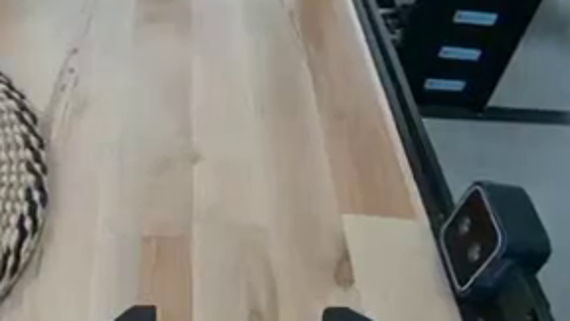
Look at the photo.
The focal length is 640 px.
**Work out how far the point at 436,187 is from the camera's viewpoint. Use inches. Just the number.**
17.3

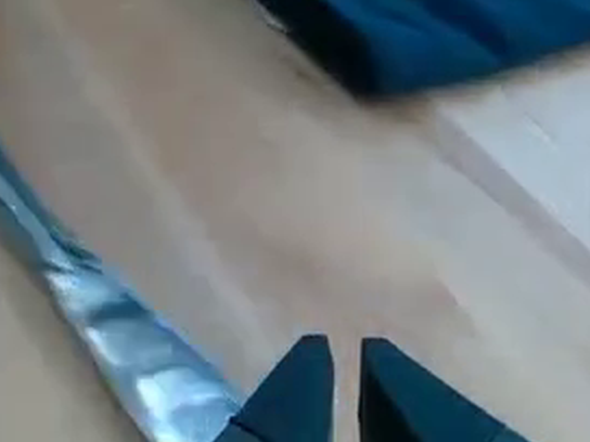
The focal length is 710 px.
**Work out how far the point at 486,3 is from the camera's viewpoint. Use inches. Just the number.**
10.1

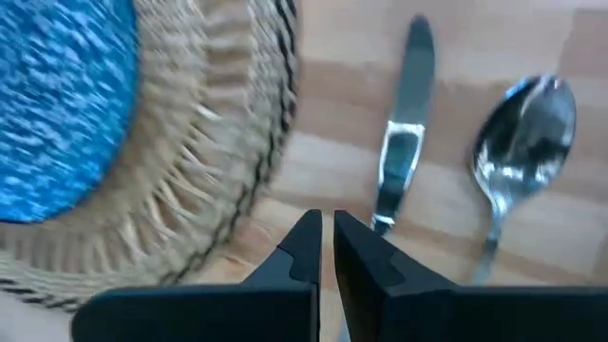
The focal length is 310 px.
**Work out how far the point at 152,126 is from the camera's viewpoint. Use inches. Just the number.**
8.3

